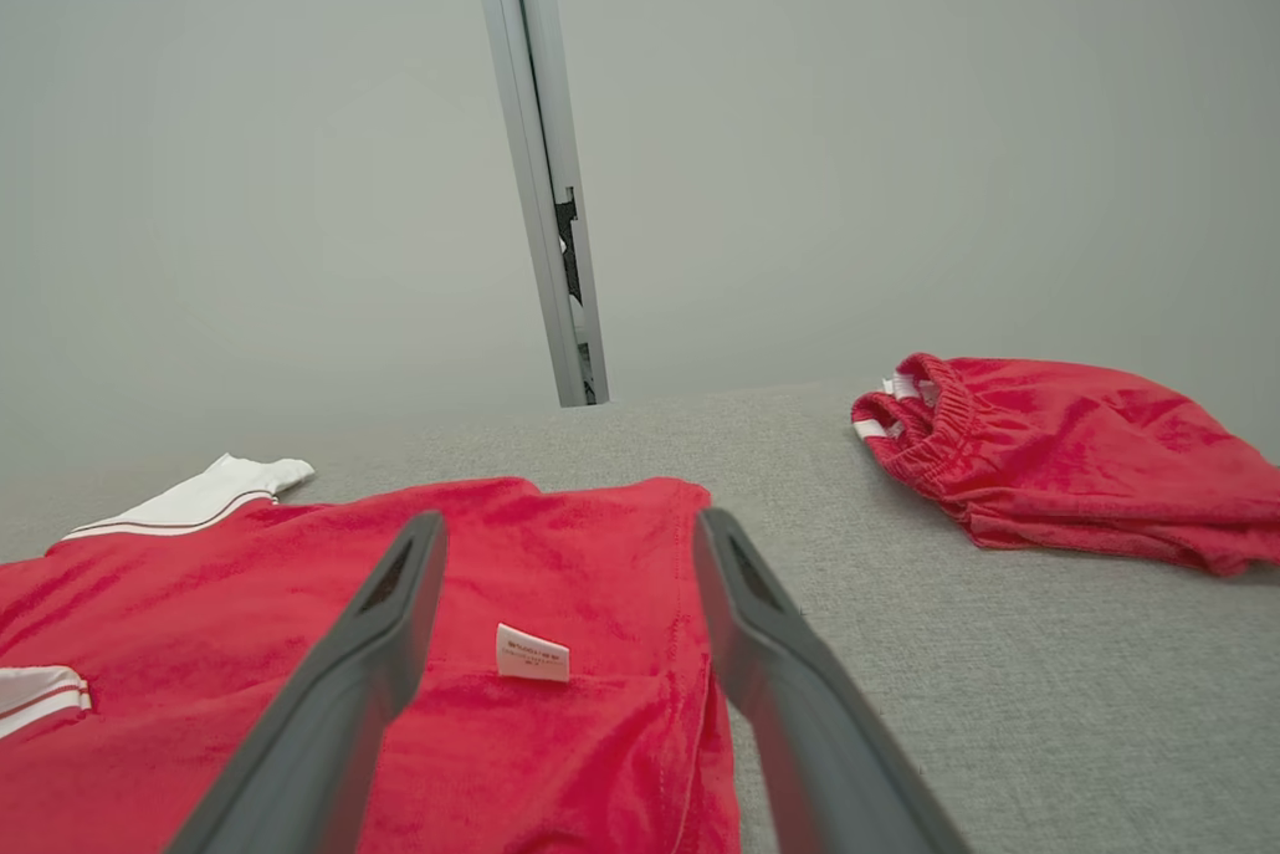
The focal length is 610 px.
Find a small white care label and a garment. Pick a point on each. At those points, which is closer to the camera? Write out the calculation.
Small white care label: pixel (531, 658), depth ≈ 21.8 cm
Garment: pixel (1066, 455), depth ≈ 27.5 cm
Compare the depths: 21.8 < 27.5
Closer to the camera: small white care label
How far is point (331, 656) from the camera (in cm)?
7.4
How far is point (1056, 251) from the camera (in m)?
0.620
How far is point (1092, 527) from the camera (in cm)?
25.1
